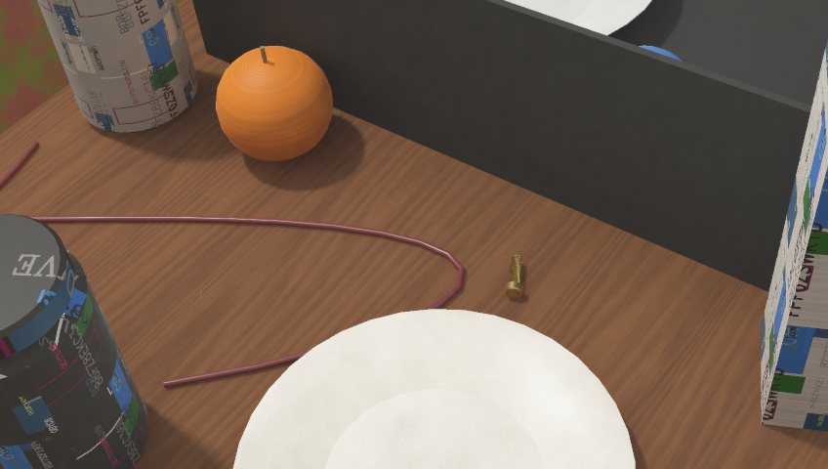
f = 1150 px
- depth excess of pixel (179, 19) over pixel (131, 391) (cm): 16
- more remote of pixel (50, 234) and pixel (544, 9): pixel (544, 9)
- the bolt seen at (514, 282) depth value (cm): 58
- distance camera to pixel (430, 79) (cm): 62
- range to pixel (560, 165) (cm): 61
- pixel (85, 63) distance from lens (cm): 65
